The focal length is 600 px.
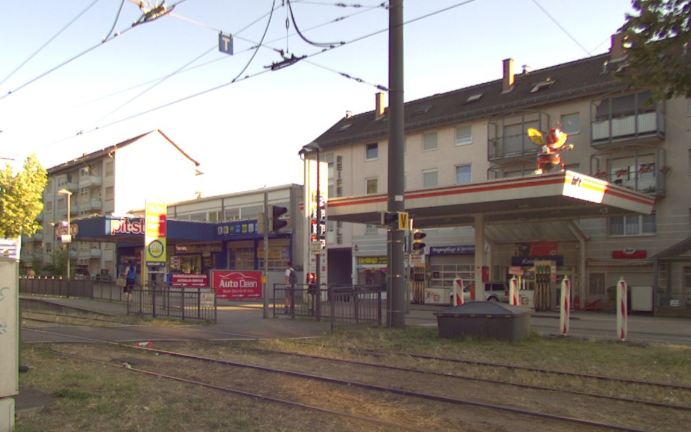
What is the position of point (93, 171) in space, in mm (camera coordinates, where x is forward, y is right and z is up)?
(70055, -30663, 5468)

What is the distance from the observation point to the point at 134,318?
17.4 m

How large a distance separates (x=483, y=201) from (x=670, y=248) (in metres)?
11.8

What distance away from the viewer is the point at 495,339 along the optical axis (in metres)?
11.9

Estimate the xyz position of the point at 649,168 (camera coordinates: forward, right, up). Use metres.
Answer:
(33.79, 15.11, 2.22)

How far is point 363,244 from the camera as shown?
152ft

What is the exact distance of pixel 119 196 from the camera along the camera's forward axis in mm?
65944

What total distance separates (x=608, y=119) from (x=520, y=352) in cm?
2785

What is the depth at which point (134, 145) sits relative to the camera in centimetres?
6797

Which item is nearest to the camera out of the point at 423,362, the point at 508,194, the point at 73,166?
the point at 423,362

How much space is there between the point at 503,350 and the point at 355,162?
121 ft

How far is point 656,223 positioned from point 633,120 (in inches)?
214

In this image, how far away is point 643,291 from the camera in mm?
32299

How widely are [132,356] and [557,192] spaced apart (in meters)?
18.3

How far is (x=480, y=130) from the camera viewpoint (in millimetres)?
41304

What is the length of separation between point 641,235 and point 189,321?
2749 cm

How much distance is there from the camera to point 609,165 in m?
36.6

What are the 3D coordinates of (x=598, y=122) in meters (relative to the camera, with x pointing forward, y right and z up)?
(35.76, 13.37, 4.81)

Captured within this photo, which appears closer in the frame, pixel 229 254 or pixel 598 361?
pixel 598 361

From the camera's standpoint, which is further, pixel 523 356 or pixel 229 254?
pixel 229 254

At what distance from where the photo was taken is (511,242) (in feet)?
129

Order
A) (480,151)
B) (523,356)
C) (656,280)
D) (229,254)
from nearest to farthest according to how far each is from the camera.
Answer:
(523,356) < (656,280) < (480,151) < (229,254)
